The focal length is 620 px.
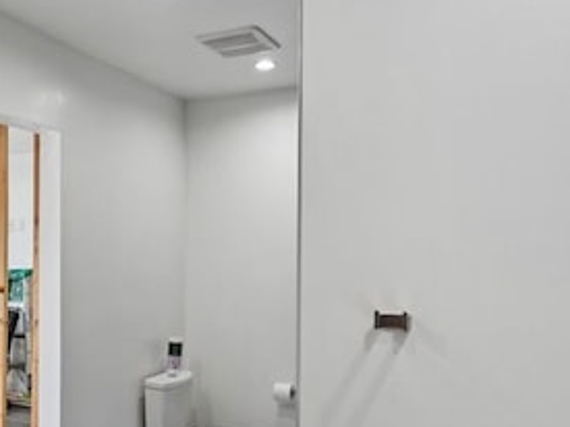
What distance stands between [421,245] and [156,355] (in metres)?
2.58

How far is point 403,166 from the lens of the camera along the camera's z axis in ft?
4.99

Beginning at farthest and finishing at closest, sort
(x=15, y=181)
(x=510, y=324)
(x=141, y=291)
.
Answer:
(x=15, y=181)
(x=141, y=291)
(x=510, y=324)

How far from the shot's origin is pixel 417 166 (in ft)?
4.96

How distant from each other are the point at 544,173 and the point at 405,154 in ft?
0.93

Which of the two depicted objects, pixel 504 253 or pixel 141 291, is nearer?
pixel 504 253

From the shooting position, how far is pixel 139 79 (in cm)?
361

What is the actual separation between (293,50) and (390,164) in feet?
6.43

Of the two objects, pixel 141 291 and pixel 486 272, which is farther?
pixel 141 291

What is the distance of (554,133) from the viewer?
145 cm

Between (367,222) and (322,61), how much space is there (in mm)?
409

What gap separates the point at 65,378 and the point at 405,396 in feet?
6.31

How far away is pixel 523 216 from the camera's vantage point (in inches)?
57.2

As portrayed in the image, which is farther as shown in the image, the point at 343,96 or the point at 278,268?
the point at 278,268

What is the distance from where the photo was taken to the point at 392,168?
153 cm

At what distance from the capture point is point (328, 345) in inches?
59.7

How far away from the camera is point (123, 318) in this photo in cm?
333

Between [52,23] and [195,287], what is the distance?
1960mm

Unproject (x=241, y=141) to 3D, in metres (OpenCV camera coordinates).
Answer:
(-0.30, -0.45, 4.04)

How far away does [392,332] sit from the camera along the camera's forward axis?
1.49m

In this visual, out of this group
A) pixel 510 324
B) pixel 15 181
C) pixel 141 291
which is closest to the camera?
pixel 510 324

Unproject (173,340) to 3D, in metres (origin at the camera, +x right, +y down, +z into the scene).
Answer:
(-0.73, 0.82, 3.86)

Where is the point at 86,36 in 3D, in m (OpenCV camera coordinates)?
(-0.96, -0.84, 2.91)
